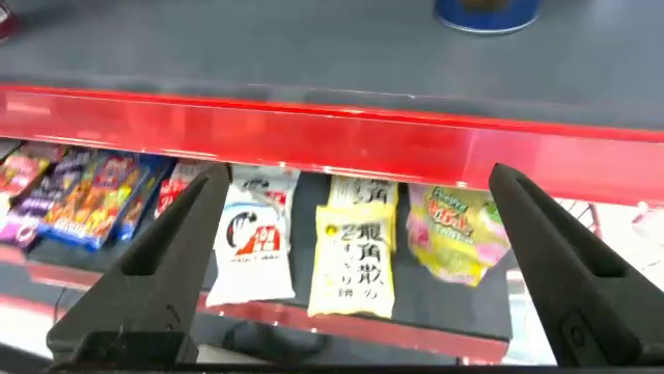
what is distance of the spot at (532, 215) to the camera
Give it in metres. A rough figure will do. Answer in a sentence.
The spot at (532, 215) is at a depth of 0.09 m.
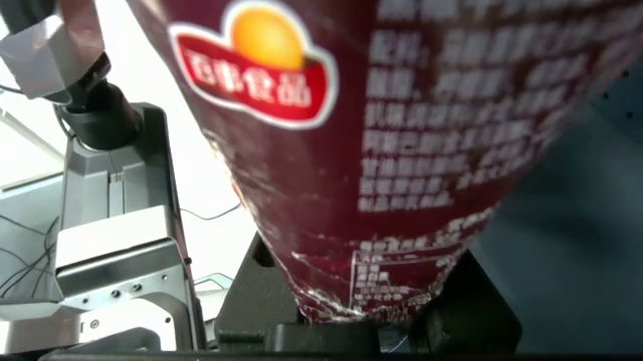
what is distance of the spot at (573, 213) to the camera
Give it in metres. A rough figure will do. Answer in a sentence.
The spot at (573, 213) is at a depth of 0.24 m.
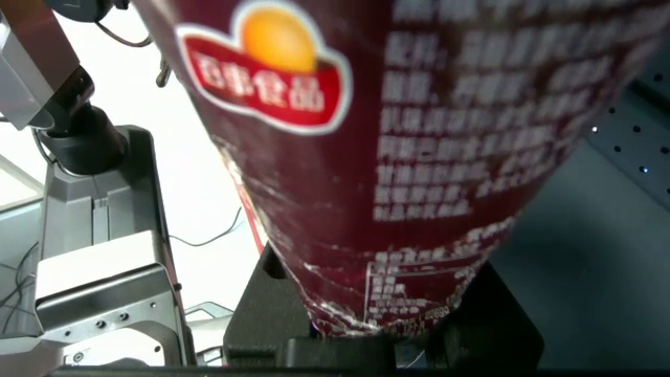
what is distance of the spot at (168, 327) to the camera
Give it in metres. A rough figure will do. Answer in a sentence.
The spot at (168, 327) is at a depth of 0.40 m.
